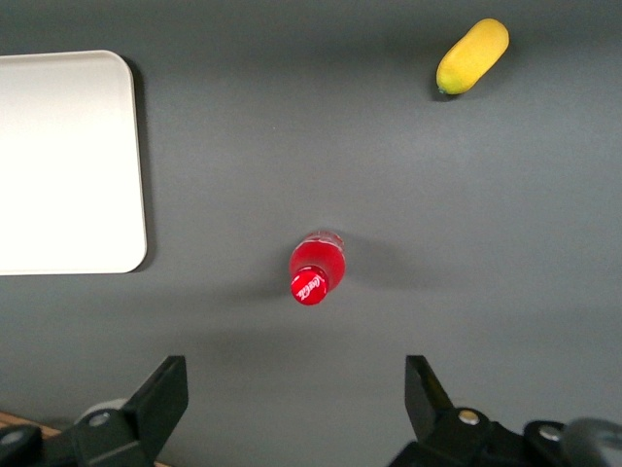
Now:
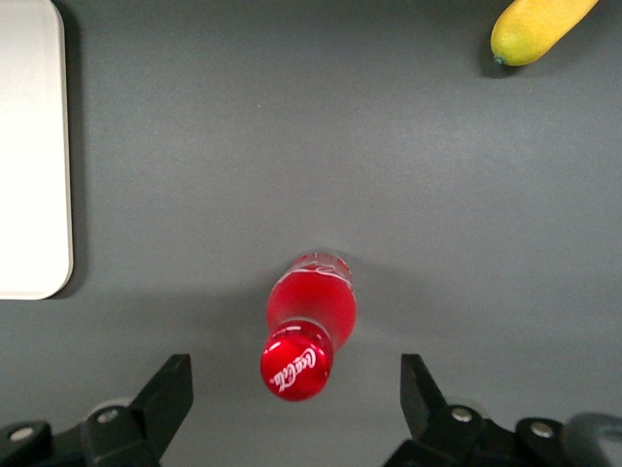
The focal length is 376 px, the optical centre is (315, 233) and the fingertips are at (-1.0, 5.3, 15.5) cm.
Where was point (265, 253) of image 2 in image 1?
[283, 233]
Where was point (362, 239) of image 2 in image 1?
[351, 220]
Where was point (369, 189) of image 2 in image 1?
[355, 184]
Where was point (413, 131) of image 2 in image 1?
[385, 142]
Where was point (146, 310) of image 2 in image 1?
[199, 277]
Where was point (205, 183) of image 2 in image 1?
[238, 185]
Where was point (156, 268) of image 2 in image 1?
[206, 246]
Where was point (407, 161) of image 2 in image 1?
[381, 163]
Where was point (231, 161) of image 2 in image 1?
[256, 169]
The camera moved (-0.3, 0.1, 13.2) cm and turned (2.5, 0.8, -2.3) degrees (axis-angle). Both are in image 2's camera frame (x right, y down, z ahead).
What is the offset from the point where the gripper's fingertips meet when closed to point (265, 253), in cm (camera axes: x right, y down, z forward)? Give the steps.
In image 1: (283, 233)
Lens distortion: small
Without the rotation = (283, 233) rotated by (-2.5, -0.8, 2.3) degrees = (277, 248)
Disparity in x = 277 - 265 = 12 px
Pixels from centre = 277 - 315 = -38 px
Depth = (focal length * move right - pixels from centre * move ahead) / disparity = (376 * (-0.3) - (-38) * 13.2) / 12 = (-112.8 - (-501.6)) / 12 = 388.8 / 12 = 32.4 cm
Right of the camera = (x - centre x) * depth / focal length = (265 - 315) * 32.4 / 376 = -4.3 cm
Down from the camera = (y - centre y) * depth / focal length = (253 - 233) * 32.4 / 376 = 1.7 cm
Offset = (right, down, depth) - fingertips = (-4.3, 1.7, 32.4) - (-1.0, 5.3, 15.5) = (-3.3, -3.6, 16.9) cm
Between the fingers? no
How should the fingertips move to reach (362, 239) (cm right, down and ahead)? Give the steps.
In image 1: (351, 220)
Lens distortion: small
Without the rotation = (351, 220) rotated by (-2.5, -0.8, 2.3) degrees = (346, 238)
Disparity in x = 346 - 362 = -16 px
Pixels from centre = 346 - 315 = 31 px
Depth = (focal length * move right - pixels from centre * move ahead) / disparity = (376 * (-0.3) - 31 * 13.2) / (-16) = (-112.8 - 409.2) / (-16) = -522 / (-16) = 32.6 cm
Right of the camera = (x - centre x) * depth / focal length = (362 - 315) * 32.6 / 376 = 4.1 cm
Down from the camera = (y - centre y) * depth / focal length = (239 - 233) * 32.6 / 376 = 0.5 cm
Offset = (right, down, depth) - fingertips = (4.1, 0.5, 32.6) - (-1.0, 5.3, 15.5) = (5.1, -4.8, 17.1) cm
Between the fingers? no
